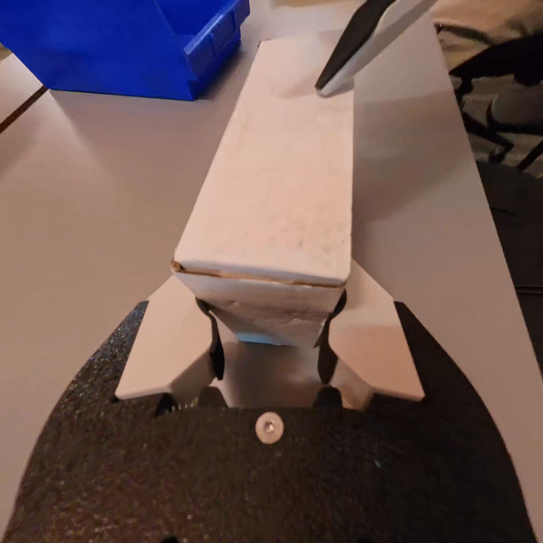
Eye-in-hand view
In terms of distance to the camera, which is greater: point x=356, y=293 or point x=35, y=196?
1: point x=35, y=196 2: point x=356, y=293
1
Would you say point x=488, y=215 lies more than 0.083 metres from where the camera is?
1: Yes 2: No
1
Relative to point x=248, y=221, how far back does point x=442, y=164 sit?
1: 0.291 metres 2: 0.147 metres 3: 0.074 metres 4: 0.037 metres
2
